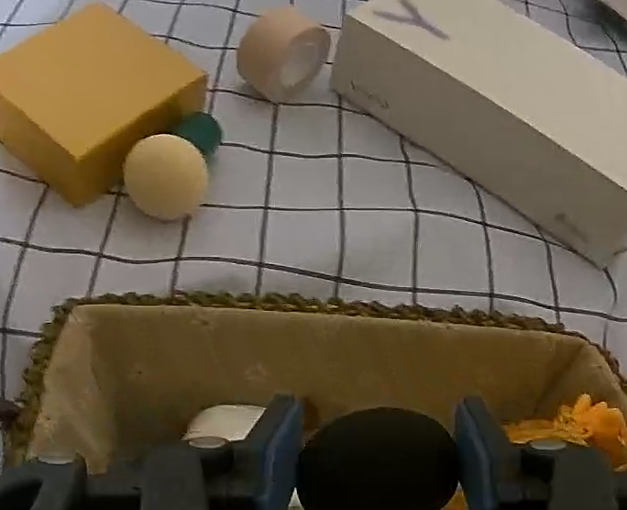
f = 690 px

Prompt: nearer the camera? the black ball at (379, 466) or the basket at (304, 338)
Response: black ball

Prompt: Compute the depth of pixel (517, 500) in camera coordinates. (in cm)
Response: 9.3

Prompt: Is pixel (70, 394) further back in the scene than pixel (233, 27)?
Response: No

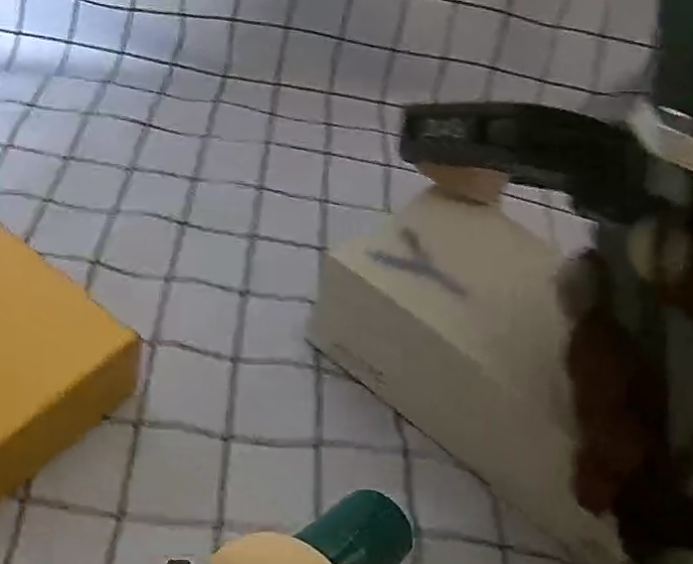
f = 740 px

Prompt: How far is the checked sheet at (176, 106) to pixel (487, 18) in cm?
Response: 20.5

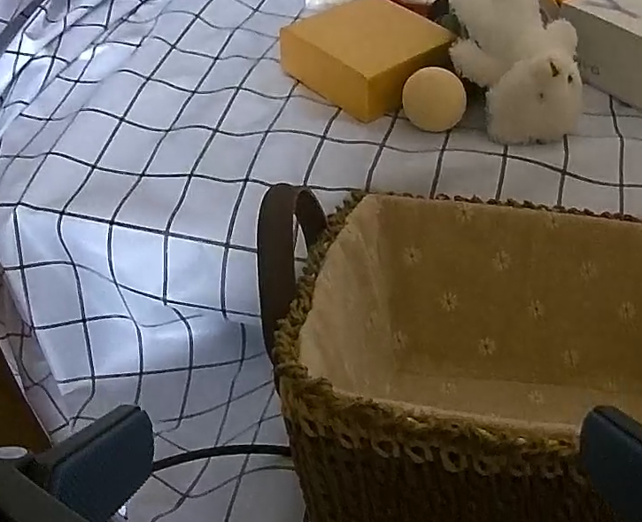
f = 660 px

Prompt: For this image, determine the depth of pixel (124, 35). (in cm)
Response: 46.9

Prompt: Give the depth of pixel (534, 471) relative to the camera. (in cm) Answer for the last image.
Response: 16.0

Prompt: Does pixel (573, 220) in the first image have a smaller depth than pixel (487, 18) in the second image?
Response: Yes

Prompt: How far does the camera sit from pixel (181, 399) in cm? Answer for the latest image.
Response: 37.2

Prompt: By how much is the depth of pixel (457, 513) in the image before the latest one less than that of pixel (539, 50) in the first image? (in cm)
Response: 7.9

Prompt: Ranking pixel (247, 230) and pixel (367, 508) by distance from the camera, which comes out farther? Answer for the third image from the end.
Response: pixel (247, 230)

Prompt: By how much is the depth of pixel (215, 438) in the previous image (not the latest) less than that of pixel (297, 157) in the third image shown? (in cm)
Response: 9.4

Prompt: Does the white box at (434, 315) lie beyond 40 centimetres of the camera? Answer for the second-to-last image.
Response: No

